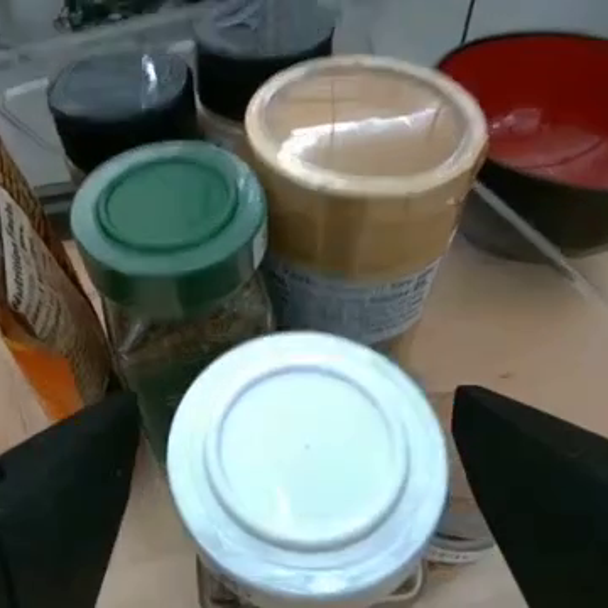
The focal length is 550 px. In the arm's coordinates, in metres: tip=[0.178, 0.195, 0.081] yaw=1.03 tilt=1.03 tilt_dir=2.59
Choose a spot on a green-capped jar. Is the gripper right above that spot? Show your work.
Green-capped jar: at (168, 211)
Spot straight below the gripper: (291, 405)
Error right in the picture ~ -0.026 m
Error up in the picture ~ 0.037 m
Picture right, in the arm's axes = (cos(yaw), sin(yaw)) = (cos(1.03), sin(1.03)) = (0.515, 0.857)
Picture up, in the arm's axes = (-sin(yaw), cos(yaw)) = (-0.857, 0.515)
Move = error right * picture right + error up * picture up = -0.026 * (0.515, 0.857) + 0.037 * (-0.857, 0.515) = (-0.045, -0.003) m
Target = tip + move = (0.178, 0.195) + (-0.045, -0.003) = (0.133, 0.192) m
Length of the move = sqrt((-0.045)**2 + (-0.003)**2) = 0.045 m
Lined up (within 0.02 m)? 0.045 >= 0.02, so no
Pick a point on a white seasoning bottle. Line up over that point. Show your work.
White seasoning bottle: at (309, 443)
Spot straight below the gripper: (291, 405)
Error right in the picture ~ 0.001 m
Error up in the picture ~ -0.016 m
Picture right, in the arm's axes = (cos(yaw), sin(yaw)) = (cos(1.03), sin(1.03)) = (0.515, 0.857)
Picture up, in the arm's axes = (-sin(yaw), cos(yaw)) = (-0.857, 0.515)
Move = error right * picture right + error up * picture up = 0.001 * (0.515, 0.857) + (-0.016) * (-0.857, 0.515) = (0.014, -0.007) m
Target = tip + move = (0.178, 0.195) + (0.014, -0.007) = (0.192, 0.188) m
Length of the move = sqrt(0.014**2 + (-0.007)**2) = 0.016 m
Already lined up (within 0.02 m)? 0.016 < 0.02, so yes
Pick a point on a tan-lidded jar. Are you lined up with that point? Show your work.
Tan-lidded jar: at (369, 129)
Spot straight below the gripper: (291, 405)
Error right in the picture ~ 0.020 m
Error up in the picture ~ 0.060 m
Picture right, in the arm's axes = (cos(yaw), sin(yaw)) = (cos(1.03), sin(1.03)) = (0.515, 0.857)
Picture up, in the arm's axes = (-sin(yaw), cos(yaw)) = (-0.857, 0.515)
Move = error right * picture right + error up * picture up = 0.020 * (0.515, 0.857) + 0.060 * (-0.857, 0.515) = (-0.041, 0.048) m
Target = tip + move = (0.178, 0.195) + (-0.041, 0.048) = (0.137, 0.243) m
Length of the move = sqrt((-0.041)**2 + 0.048**2) = 0.063 m
Lined up (within 0.02 m)? 0.063 >= 0.02, so no
